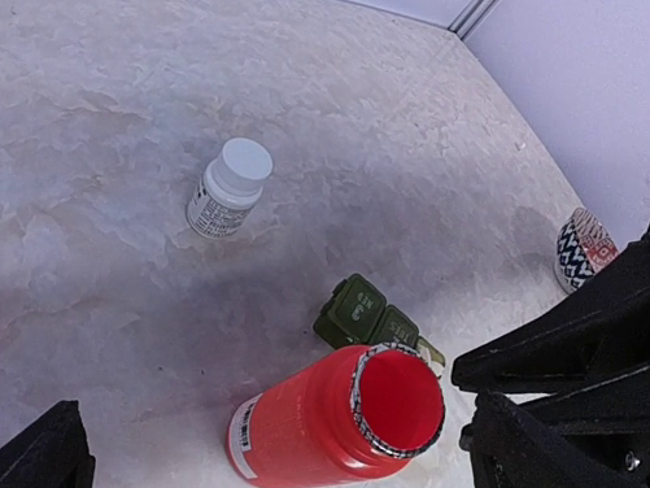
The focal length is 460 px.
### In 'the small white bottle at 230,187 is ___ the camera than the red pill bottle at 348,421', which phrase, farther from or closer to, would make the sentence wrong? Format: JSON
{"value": "closer to"}

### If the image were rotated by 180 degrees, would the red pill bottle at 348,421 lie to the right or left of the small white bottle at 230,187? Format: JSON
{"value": "left"}

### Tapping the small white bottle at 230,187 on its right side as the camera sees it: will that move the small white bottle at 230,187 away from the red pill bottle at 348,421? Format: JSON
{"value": "yes"}

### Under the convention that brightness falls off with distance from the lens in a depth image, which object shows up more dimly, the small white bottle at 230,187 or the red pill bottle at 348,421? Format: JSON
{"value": "the small white bottle"}

